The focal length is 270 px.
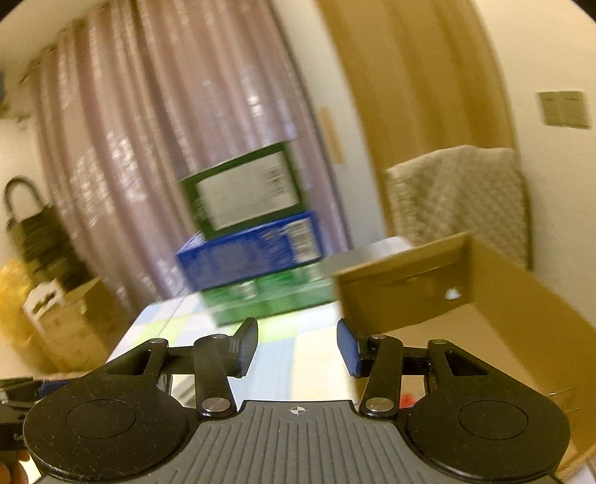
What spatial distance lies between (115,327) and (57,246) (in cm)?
94.1

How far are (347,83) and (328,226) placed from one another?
1058mm

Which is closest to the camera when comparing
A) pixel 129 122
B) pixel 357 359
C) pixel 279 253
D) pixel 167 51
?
pixel 357 359

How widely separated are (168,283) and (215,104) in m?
1.15

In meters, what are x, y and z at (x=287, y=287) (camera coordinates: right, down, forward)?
(-0.019, 0.059, 0.530)

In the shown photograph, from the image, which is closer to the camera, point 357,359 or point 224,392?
point 224,392

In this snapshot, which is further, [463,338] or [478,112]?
[478,112]

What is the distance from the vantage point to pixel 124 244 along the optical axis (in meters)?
1.56

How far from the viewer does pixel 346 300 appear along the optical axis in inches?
15.20

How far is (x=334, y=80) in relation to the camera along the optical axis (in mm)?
653

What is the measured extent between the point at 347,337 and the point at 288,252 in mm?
395

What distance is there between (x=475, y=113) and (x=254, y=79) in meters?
1.10

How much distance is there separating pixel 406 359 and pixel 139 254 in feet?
6.05

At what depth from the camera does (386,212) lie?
27.33 inches

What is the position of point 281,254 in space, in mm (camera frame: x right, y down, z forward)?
(-30, -5, 502)

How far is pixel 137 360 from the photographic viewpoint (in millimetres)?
74

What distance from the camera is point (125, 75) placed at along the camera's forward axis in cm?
113.5

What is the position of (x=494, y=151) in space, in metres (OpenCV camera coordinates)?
(0.530, -0.283, 0.572)

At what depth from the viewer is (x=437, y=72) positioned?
0.54 meters

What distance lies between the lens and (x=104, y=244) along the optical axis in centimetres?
155.2

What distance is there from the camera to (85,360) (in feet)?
3.30

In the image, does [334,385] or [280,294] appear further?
[280,294]

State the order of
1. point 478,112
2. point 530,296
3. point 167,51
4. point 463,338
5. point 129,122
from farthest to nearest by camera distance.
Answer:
point 129,122 → point 167,51 → point 478,112 → point 463,338 → point 530,296
